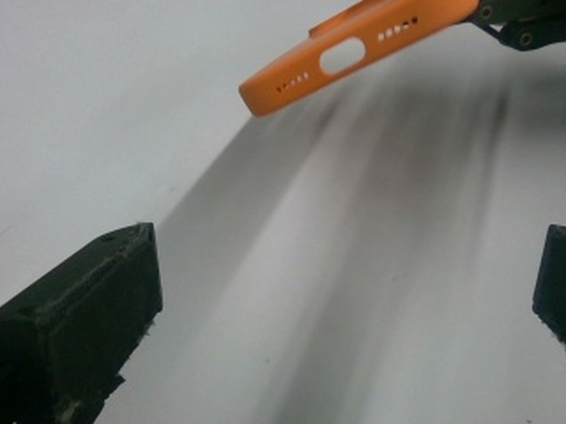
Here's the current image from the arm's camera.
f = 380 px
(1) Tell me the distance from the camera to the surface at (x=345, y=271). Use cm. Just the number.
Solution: 18.7
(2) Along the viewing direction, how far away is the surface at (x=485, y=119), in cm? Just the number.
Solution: 26.3
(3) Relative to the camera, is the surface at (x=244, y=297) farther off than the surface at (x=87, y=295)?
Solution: Yep
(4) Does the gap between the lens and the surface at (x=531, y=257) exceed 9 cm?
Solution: Yep
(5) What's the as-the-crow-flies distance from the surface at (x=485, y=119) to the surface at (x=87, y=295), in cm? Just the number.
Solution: 27.8
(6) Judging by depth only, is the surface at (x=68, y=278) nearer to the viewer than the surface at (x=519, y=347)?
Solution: Yep
